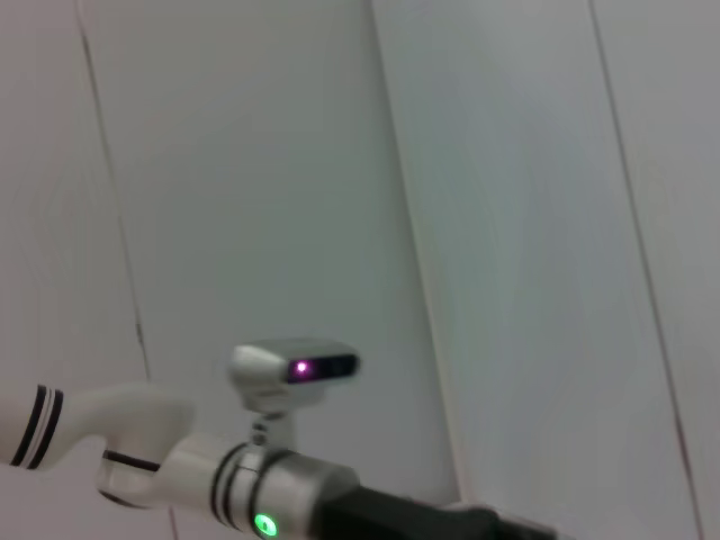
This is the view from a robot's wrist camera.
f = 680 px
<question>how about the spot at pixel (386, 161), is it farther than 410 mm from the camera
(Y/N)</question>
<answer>Y</answer>
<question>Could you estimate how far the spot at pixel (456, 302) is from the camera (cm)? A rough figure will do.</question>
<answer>That's 83 cm.</answer>
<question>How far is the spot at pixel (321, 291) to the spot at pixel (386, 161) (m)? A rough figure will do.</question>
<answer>Around 0.18 m.</answer>
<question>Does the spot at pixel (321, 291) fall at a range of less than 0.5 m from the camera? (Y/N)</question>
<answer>N</answer>
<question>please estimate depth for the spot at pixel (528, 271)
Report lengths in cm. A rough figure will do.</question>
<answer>I'd estimate 72 cm.</answer>
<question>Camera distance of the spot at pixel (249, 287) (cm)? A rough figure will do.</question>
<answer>Approximately 81 cm.</answer>
